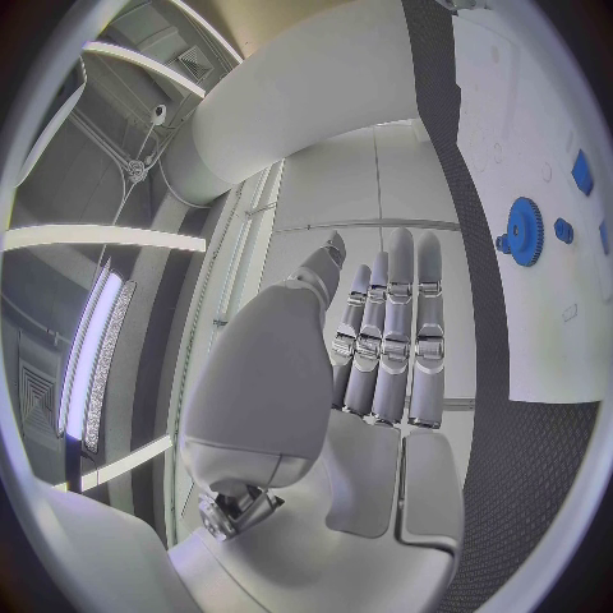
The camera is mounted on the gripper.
From where the camera stands, is the spot at pixel x=244, y=226 or the spot at pixel x=351, y=243 closer? the spot at pixel x=351, y=243
From where the camera stands, is the spot at pixel x=156, y=341 or the spot at pixel x=271, y=173 closer? the spot at pixel x=156, y=341
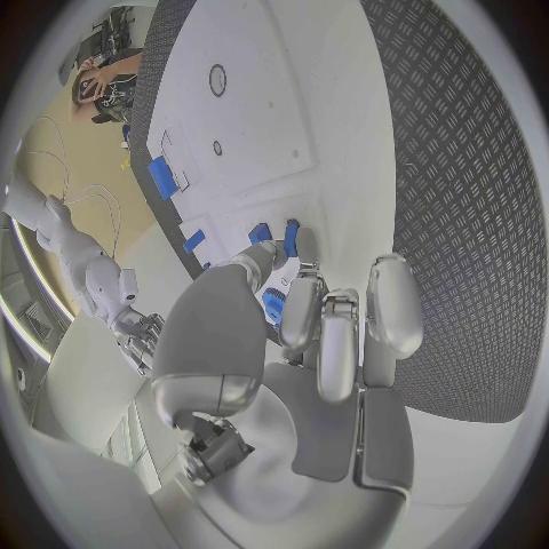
From where the camera stands, is the spot at pixel x=215, y=165 or the spot at pixel x=353, y=168 closer? the spot at pixel x=353, y=168
From where the camera stands, is the spot at pixel x=317, y=212 or the spot at pixel x=394, y=206 closer? the spot at pixel x=394, y=206
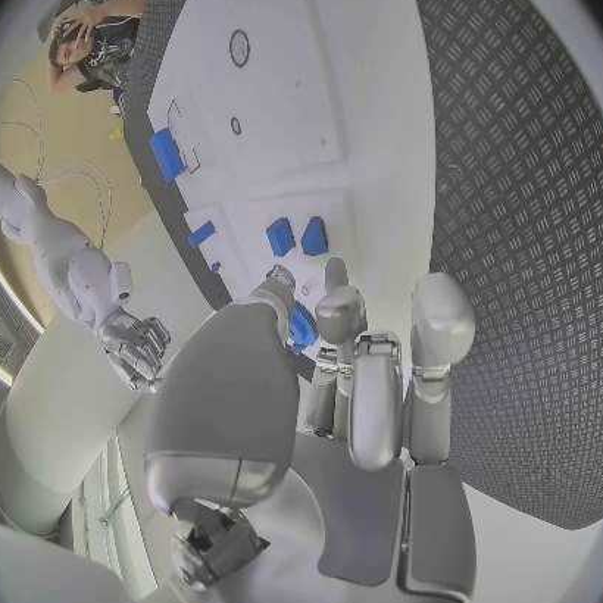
From where the camera stands, is the spot at pixel x=428, y=196 or the spot at pixel x=147, y=265 closer? the spot at pixel x=428, y=196
From where the camera stands, is the spot at pixel x=437, y=140 or the spot at pixel x=308, y=233 closer? the spot at pixel x=437, y=140
